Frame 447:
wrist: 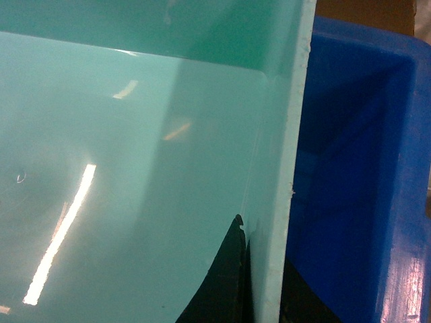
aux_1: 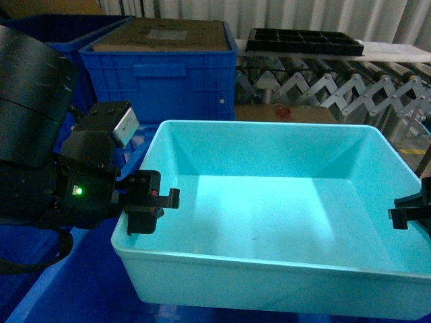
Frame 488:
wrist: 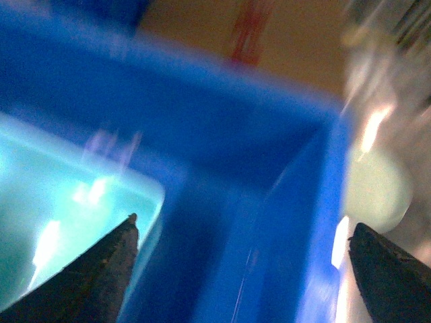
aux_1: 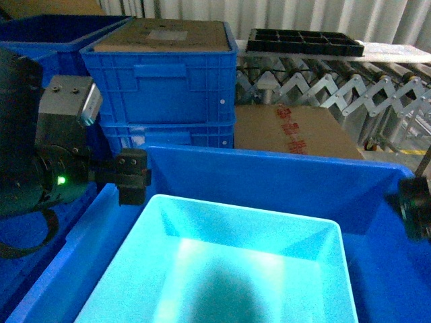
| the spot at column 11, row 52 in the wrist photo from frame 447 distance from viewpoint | 7.5 inches |
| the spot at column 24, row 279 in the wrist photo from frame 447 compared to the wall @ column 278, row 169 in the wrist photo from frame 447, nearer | The wall @ column 278, row 169 in the wrist photo from frame 447 |
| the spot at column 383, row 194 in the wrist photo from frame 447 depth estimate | 5.5 inches |
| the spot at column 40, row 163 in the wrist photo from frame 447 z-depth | 6.8 inches |
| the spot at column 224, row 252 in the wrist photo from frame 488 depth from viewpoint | 12.8 inches |
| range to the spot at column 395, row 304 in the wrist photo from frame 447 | 4.5 inches |
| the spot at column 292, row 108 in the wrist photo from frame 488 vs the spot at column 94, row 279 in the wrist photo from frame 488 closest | The spot at column 94, row 279 in the wrist photo from frame 488 |
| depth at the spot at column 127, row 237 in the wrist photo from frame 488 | 3.4 inches |
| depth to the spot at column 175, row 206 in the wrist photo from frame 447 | 6.3 inches |
